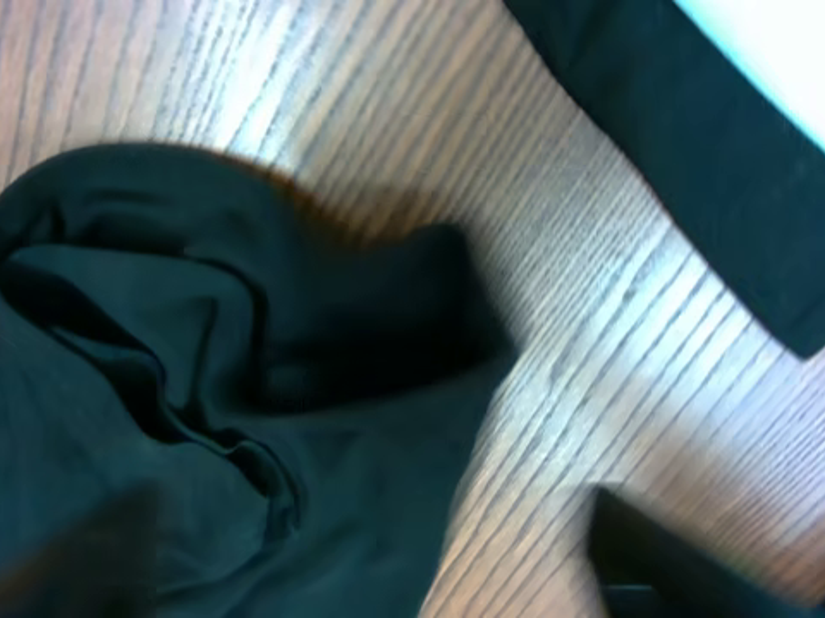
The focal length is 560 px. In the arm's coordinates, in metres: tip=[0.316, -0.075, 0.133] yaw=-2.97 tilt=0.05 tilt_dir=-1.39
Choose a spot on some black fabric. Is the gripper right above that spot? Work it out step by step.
Black fabric: at (798, 239)
Where the gripper would land: (373, 266)
Gap right in the image ≈ 0.164 m
Gap up in the image ≈ 0.013 m
Image right, in the arm's axes = (cos(yaw), sin(yaw)) = (cos(-2.97), sin(-2.97)) = (-0.985, -0.171)
Image up, in the arm's axes = (-sin(yaw), cos(yaw)) = (0.171, -0.985)
Move = gap right × image right + gap up × image up = 0.164 × (-0.985, -0.171) + 0.013 × (0.171, -0.985) = (-0.159, -0.041) m
Target = tip + move = (0.316, -0.075) + (-0.159, -0.041) = (0.157, -0.116) m
Distance to move = √((-0.159)² + (-0.041)²) = 0.164 m
Lined up (within 0.02 m)? 0.164 ≥ 0.02, so no
